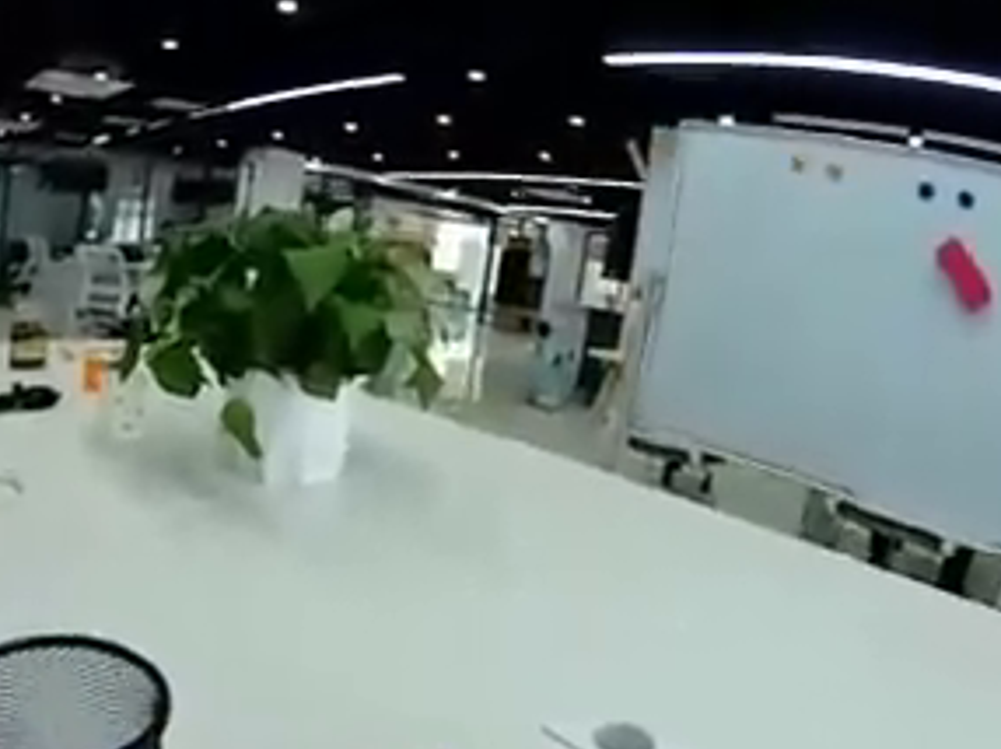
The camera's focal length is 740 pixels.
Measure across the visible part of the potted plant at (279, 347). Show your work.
Physical size ≈ 26.3 cm
Edge pixels: (222, 424), (369, 228)
Size in the image = √((369 − 222)² + (424 − 228)²) = 245 px
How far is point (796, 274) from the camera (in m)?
1.103
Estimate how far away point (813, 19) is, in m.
2.778
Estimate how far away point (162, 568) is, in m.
0.584
